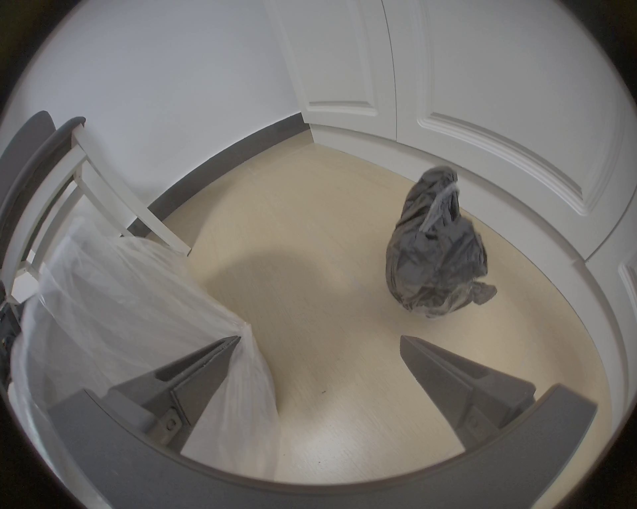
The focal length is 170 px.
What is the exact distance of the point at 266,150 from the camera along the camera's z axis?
0.68 metres

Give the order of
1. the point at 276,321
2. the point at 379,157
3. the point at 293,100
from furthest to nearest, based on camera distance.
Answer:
the point at 293,100 > the point at 379,157 > the point at 276,321

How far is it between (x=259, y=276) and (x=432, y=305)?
10.53 inches

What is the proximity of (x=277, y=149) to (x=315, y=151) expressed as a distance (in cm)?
21.0

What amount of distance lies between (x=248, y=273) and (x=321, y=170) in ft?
1.13

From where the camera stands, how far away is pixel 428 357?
0.06 m

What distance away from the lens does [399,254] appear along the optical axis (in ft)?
0.38

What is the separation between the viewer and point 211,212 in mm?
487

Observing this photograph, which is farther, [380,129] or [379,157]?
[379,157]

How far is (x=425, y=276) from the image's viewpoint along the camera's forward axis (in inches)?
3.63

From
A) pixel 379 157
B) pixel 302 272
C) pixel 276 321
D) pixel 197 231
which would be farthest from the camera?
pixel 197 231

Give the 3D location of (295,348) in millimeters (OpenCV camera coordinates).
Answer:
(-33, 127, 218)

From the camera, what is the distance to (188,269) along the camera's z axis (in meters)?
0.36

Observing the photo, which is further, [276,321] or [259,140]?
[259,140]

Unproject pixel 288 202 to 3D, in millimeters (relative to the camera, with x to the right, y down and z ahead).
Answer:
(-73, -130, 403)

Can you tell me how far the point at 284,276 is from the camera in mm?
288

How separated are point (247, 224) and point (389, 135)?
379mm

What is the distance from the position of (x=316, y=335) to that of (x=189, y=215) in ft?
2.04

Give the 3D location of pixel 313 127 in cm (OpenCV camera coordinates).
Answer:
(-2.1, -46.0, 52.8)

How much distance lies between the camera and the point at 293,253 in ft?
1.02

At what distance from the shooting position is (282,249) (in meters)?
0.32

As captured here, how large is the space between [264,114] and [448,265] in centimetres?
83.7

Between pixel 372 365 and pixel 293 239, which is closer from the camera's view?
pixel 372 365
